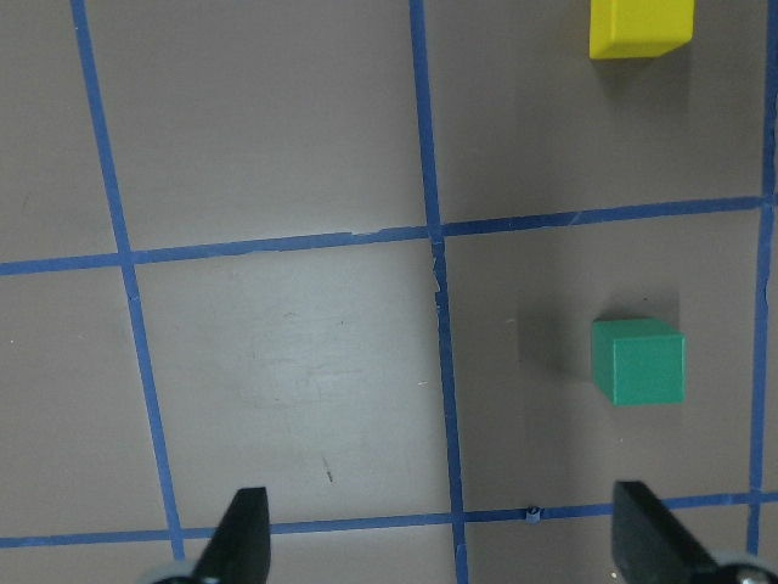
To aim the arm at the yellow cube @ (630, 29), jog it 5.2 in to the right and 7.8 in up.
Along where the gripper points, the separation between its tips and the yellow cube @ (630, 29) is 8.2 in.
